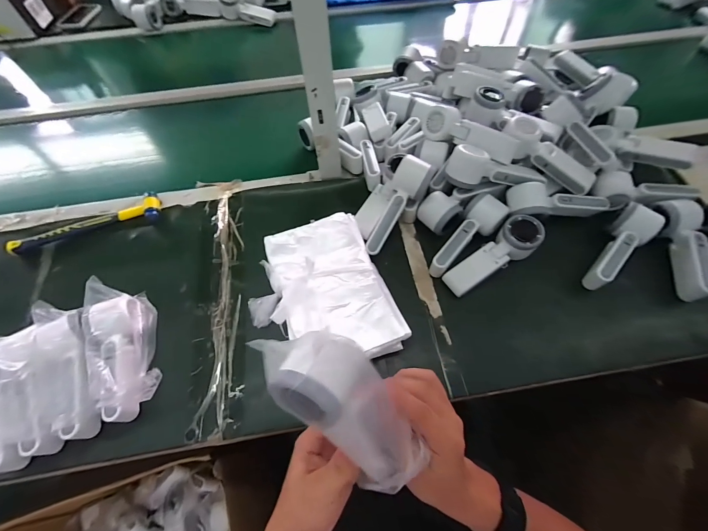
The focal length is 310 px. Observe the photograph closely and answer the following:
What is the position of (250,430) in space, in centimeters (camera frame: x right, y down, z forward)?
(-13.3, 21.2, 40.1)

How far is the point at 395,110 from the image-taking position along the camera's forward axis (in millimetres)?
645

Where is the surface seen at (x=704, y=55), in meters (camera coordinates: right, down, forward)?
(0.888, -0.532, 0.791)

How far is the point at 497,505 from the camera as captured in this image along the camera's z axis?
0.297 m

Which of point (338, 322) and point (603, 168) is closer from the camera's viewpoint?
point (338, 322)

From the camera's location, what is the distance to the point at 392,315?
414 mm

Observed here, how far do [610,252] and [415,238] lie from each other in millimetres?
288

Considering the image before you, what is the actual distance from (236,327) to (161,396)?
0.130m

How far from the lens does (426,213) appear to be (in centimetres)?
52.0

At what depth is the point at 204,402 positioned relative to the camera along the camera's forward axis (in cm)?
41.8

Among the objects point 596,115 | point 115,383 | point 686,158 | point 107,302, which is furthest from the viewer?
point 596,115

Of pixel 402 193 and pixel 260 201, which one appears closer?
pixel 402 193

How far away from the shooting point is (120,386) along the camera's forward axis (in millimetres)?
381

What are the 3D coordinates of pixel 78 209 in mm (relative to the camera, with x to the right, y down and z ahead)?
(-521, -106, 592)

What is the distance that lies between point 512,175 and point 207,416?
570 millimetres

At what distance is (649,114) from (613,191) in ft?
1.929

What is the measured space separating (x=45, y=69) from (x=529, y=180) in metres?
1.422

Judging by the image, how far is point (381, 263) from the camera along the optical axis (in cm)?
52.1

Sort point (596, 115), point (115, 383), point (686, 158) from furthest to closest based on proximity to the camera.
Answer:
point (596, 115) → point (686, 158) → point (115, 383)

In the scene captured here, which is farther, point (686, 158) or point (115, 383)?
point (686, 158)

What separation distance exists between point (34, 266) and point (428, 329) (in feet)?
2.177

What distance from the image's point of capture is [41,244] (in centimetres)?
53.4

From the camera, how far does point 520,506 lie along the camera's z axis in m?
0.302
